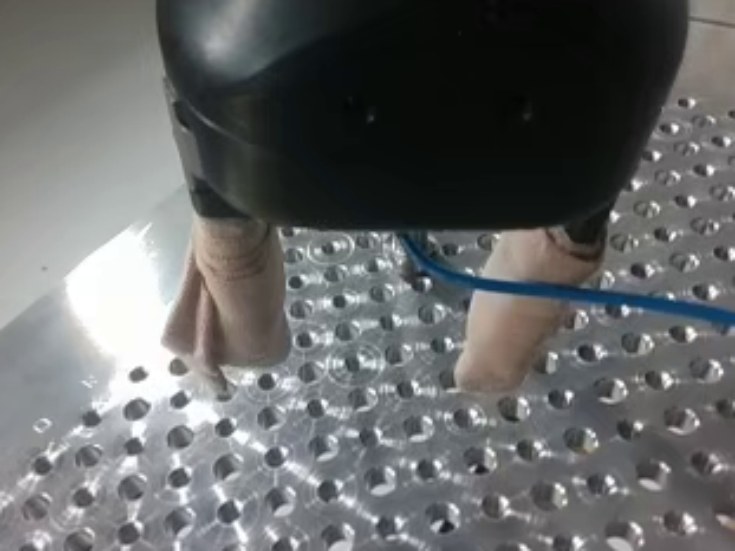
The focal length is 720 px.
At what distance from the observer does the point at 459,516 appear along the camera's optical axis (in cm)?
18.9

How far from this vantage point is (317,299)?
25.0 centimetres

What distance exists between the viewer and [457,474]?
197mm

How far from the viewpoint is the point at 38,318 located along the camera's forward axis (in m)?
0.259

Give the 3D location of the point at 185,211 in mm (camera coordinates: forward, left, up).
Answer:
(294, 75, 26)

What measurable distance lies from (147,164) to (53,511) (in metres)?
1.410

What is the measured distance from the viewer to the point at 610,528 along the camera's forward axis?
0.182m

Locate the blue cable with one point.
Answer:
(613,301)

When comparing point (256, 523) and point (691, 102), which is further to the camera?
point (691, 102)

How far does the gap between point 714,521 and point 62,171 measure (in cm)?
158.2

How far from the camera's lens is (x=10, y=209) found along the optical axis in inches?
57.85

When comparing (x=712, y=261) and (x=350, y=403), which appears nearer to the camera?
(x=350, y=403)

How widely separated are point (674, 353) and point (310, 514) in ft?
0.384

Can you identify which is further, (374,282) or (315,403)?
(374,282)

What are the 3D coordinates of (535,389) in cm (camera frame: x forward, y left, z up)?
(21.4, -5.0, -3.4)

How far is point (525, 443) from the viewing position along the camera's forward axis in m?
0.202

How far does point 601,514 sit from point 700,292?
0.087 metres

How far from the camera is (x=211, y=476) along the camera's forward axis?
20.6 centimetres
